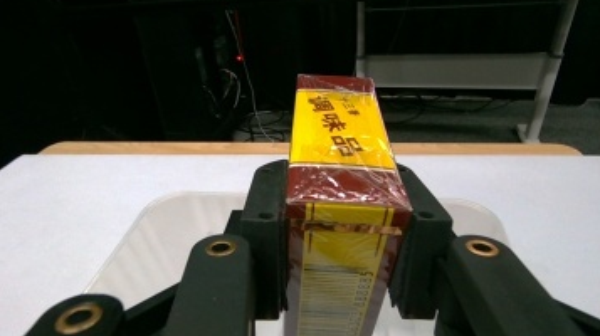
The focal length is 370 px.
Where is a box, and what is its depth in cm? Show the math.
Pixel: (350, 210)
Edges: (291, 226), (405, 228)
Apparent size = √((405 - 291)² + (228 - 226)²) = 114 px
Actual size ≈ 2.4 cm
Distance from the camera = focal length × actual size / apparent size = 370 × 2.4 / 114 = 7.8 cm
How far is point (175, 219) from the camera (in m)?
0.27
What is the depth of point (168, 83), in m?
1.51
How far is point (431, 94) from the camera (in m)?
2.00
